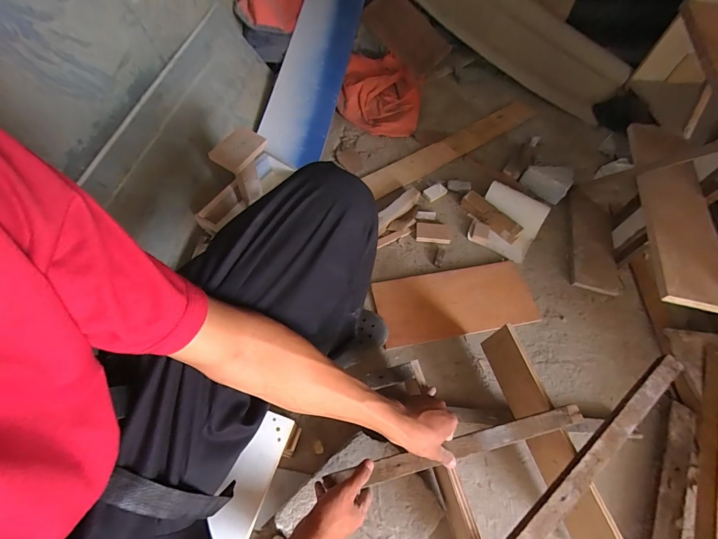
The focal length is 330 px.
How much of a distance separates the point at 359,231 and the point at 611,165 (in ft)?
3.900

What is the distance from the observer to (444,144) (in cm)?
113.9

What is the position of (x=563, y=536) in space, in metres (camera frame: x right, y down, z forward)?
(0.383, 0.500, 0.609)

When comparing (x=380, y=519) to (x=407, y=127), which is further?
(x=407, y=127)

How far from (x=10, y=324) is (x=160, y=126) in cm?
79.9

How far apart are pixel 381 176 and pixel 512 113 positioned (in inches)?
26.65

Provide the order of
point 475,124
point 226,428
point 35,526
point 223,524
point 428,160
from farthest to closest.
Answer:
point 475,124, point 428,160, point 223,524, point 226,428, point 35,526

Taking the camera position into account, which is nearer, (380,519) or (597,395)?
(380,519)

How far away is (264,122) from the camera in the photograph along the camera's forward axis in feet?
3.441

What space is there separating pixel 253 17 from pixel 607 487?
162.0cm

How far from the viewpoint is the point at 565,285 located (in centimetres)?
87.4

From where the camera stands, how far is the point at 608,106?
1286 mm

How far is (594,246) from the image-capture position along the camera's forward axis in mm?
944

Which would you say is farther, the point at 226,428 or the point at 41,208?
the point at 226,428

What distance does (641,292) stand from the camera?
2.865 ft

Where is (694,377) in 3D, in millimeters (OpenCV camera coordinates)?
(748, 240, 726)

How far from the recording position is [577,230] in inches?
37.86

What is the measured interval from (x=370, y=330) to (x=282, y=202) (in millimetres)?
451

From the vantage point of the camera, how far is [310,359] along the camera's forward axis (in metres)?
0.352

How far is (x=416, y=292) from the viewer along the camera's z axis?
0.834 metres

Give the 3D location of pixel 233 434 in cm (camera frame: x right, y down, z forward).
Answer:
(-14.2, 18.6, 36.7)

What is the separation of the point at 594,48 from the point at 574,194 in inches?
30.11

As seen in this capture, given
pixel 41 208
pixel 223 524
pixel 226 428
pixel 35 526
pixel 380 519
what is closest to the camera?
pixel 41 208
